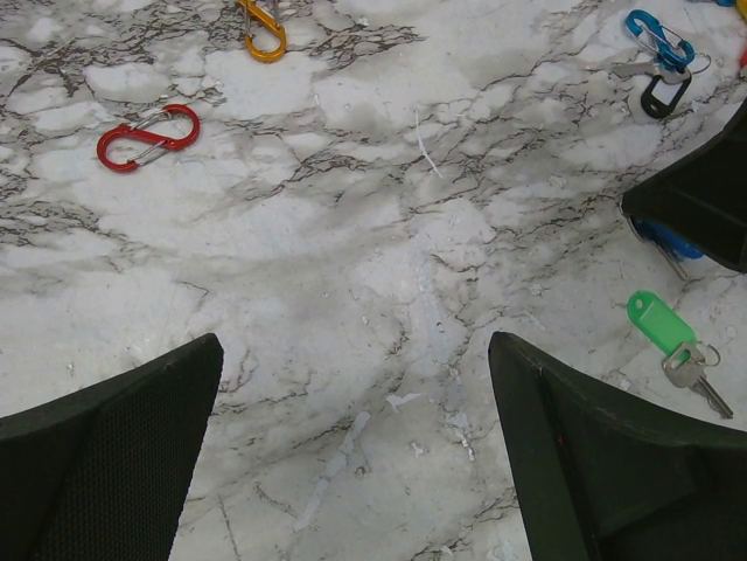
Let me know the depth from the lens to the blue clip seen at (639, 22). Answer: 304 millimeters.
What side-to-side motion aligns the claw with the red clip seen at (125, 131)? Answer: Left 117 millimeters.
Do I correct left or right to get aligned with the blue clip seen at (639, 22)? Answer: Right.
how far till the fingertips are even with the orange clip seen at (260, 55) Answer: 173 millimeters.
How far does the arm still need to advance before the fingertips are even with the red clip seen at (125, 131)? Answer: 122 millimeters.
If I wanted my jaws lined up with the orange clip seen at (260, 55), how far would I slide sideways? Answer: Left 55 millimeters.
